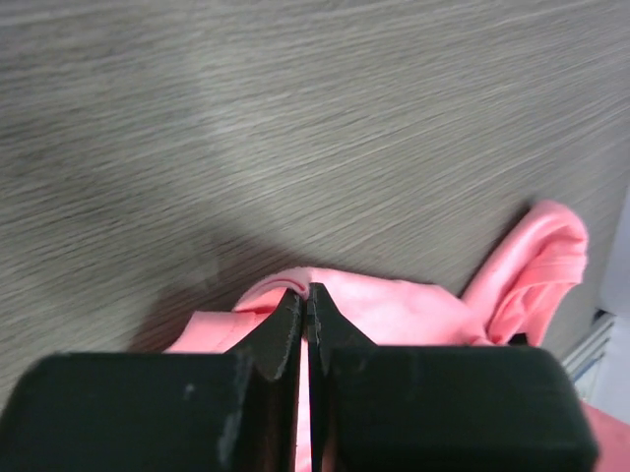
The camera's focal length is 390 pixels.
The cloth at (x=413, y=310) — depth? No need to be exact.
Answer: ~9 in
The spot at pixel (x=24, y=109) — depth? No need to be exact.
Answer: ~4 in
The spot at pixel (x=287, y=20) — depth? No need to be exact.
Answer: ~6 in
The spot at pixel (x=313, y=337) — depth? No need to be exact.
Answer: ~4 in
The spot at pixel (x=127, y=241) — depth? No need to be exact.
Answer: ~6 in
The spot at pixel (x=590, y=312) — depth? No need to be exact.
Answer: ~19 in
